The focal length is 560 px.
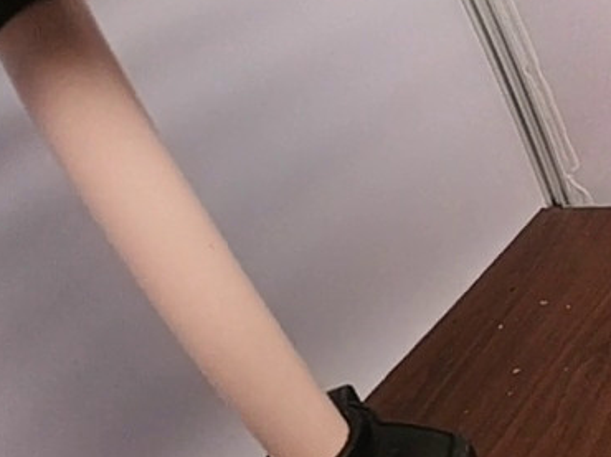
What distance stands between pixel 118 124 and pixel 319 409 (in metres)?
0.067

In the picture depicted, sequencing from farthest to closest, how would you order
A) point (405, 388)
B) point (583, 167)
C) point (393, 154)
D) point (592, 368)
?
point (583, 167)
point (393, 154)
point (405, 388)
point (592, 368)

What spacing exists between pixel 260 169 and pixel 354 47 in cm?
19.7

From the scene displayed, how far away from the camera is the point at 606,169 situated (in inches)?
29.04

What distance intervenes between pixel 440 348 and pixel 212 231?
0.573 m

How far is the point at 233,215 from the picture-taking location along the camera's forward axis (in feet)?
1.862

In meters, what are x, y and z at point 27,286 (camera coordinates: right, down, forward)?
(-0.255, 0.046, 0.464)

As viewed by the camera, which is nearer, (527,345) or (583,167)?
(527,345)

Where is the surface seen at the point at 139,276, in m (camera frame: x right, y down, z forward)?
(-0.030, 0.008, 0.098)

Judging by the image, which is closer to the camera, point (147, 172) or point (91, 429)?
point (147, 172)

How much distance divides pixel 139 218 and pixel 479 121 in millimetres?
723

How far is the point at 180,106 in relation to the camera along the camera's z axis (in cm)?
54.2

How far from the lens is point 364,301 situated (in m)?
0.638

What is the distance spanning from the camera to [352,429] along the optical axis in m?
0.114

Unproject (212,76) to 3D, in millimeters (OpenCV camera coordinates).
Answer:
(-99, -156, 559)

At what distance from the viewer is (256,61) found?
58.3 centimetres

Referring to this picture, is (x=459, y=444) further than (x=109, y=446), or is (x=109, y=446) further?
(x=109, y=446)

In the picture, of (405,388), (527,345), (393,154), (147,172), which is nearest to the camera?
(147,172)

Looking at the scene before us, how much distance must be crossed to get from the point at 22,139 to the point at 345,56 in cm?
37.0

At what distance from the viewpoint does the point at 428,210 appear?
27.32 inches

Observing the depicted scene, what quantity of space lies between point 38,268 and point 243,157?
0.761ft

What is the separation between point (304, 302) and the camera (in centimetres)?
60.2

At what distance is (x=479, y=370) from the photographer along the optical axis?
1.823 ft
